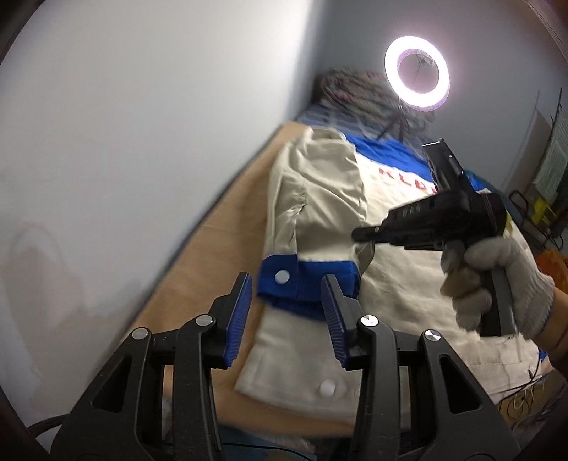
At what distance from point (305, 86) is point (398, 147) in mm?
508

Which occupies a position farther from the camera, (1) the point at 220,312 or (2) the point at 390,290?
(2) the point at 390,290

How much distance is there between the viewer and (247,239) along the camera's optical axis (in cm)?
27.3

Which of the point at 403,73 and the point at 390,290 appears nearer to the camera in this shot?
the point at 390,290

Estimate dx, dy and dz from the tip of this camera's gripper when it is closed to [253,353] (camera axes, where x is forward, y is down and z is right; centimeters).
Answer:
(3.3, 7.7, -2.7)

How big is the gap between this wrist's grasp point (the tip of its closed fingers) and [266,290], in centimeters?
8.4

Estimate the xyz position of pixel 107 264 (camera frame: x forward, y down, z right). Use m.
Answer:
(0.140, 0.035, -0.155)

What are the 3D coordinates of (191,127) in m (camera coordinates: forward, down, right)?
(0.217, -0.111, -0.107)

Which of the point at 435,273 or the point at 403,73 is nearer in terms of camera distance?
the point at 435,273

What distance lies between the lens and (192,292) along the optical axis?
0.203 m

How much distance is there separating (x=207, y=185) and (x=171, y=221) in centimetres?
9.0

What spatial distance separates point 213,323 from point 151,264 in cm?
18.6

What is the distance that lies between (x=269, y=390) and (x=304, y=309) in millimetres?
87

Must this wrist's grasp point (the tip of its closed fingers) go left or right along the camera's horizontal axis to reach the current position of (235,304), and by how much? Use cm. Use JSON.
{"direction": "left", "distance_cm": 2.2}

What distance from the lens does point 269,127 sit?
53.3 cm

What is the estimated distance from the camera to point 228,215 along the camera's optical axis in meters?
0.299

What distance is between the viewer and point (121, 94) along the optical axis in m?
0.102

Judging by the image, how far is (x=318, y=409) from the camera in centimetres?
13.3

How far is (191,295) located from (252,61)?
35.8cm

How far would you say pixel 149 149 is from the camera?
0.163 meters

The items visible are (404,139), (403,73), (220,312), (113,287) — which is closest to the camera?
(220,312)

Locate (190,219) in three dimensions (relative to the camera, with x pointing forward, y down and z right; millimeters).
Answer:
(284, -7, -131)

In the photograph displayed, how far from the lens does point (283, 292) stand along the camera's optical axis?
0.204 metres

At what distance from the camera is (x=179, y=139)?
0.664ft

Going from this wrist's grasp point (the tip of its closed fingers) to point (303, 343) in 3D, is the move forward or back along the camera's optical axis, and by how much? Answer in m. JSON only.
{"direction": "forward", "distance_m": 0.049}

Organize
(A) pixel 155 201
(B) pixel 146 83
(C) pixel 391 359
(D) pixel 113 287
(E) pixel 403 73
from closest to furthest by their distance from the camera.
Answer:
(C) pixel 391 359, (B) pixel 146 83, (D) pixel 113 287, (A) pixel 155 201, (E) pixel 403 73

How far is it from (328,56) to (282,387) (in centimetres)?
172.2
